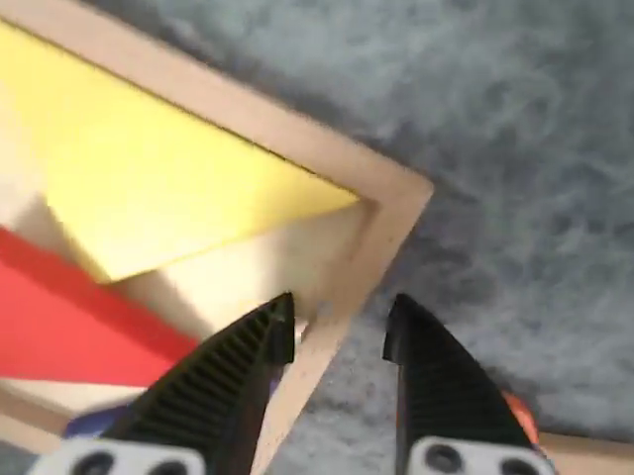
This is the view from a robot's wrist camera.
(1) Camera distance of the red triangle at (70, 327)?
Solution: about 11.9 centimeters
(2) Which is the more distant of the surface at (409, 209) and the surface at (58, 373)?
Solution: the surface at (58, 373)
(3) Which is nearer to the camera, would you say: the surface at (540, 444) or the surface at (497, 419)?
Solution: the surface at (497, 419)
